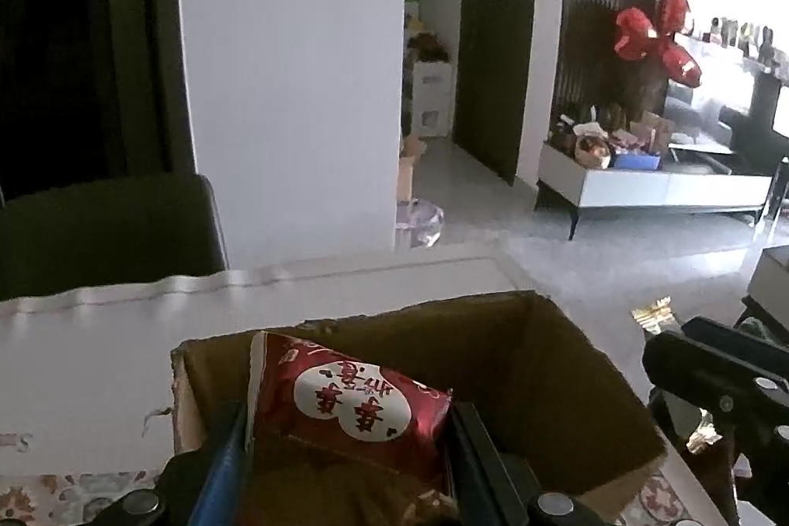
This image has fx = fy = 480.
1 cm: is the red snack packet wider than that? True or false? Answer: True
Could you figure out which of the red snack packet and the box at pixel 553,400 is farther away? Answer: box
how long is the red snack packet actually, not in the image
Measure in cm. No need to be exact. Answer: 5
